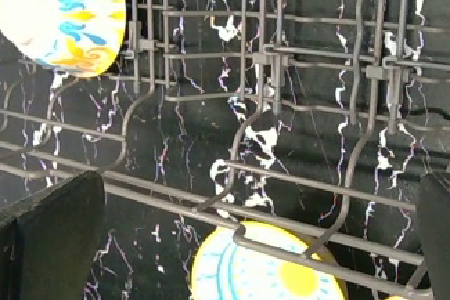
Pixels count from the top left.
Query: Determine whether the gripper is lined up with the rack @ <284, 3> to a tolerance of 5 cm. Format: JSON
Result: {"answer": false}
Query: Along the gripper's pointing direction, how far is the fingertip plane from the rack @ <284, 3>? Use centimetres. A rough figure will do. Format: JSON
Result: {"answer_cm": 21}
